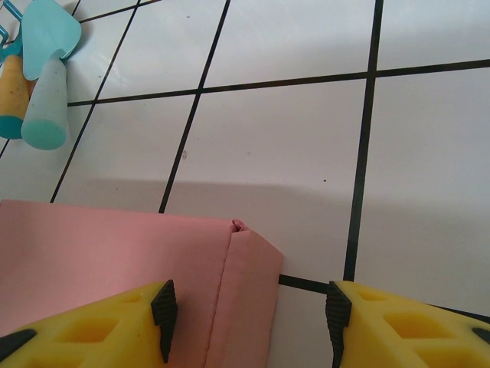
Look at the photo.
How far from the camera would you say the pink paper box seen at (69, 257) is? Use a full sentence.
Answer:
The depth of the pink paper box seen at (69, 257) is 12.2 cm.
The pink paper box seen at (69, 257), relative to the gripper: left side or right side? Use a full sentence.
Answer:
In the photo, the pink paper box seen at (69, 257) is found to the left of the gripper.
